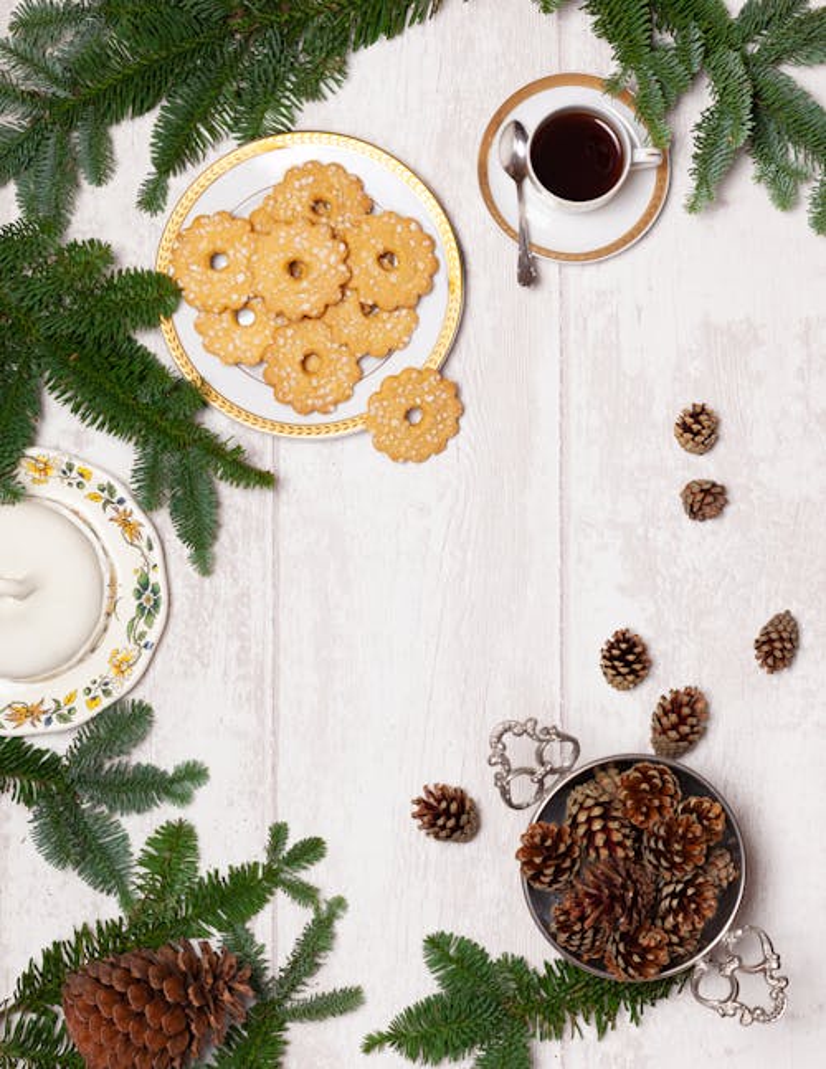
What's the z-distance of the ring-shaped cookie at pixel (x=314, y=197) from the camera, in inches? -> 49.0
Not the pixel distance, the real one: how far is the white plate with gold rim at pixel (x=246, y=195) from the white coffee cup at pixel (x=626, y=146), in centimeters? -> 27.4
